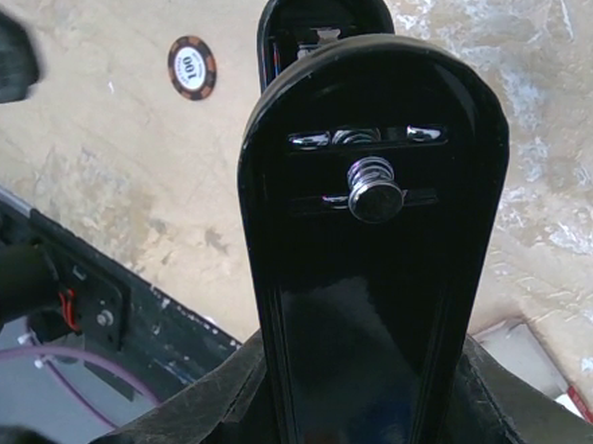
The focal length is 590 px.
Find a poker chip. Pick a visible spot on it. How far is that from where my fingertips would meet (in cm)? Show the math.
Where the fingertips would meet: at (362, 364), depth ~ 14.8 cm
Poker chip: at (190, 54), depth ~ 37.1 cm
Forward = object depth - fingertip depth = 37.1 - 14.8 = 22.3 cm
Right of the fingertips ~ -11.3 cm
Down from the fingertips ~ -15.8 cm
Distance = sqrt(forward**2 + right**2 + down**2) = sqrt(22.3**2 + (-11.3)**2 + (-15.8)**2) = 29.6 cm
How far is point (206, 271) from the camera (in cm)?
43.3
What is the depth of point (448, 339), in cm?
10.3
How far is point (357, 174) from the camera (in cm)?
7.7
